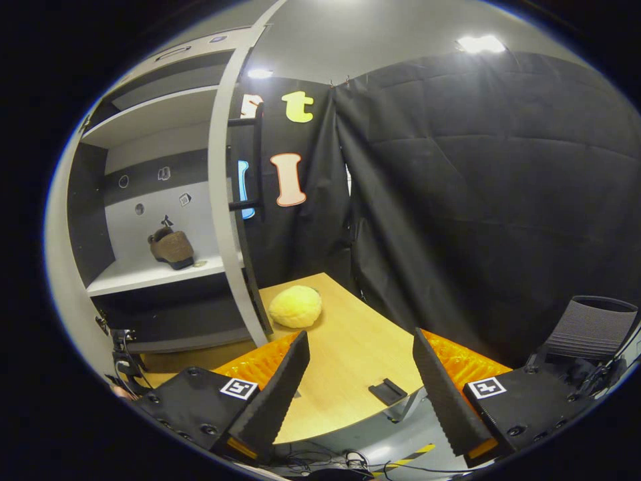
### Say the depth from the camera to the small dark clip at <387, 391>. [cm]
37.7 centimetres.

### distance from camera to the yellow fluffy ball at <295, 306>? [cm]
66.5 centimetres.

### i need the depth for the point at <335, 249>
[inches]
46.7 inches.

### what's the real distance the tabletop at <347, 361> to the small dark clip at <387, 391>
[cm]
16.2 centimetres.

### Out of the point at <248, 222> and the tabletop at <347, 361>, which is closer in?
The tabletop at <347, 361>.

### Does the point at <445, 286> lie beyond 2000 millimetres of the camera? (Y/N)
N.

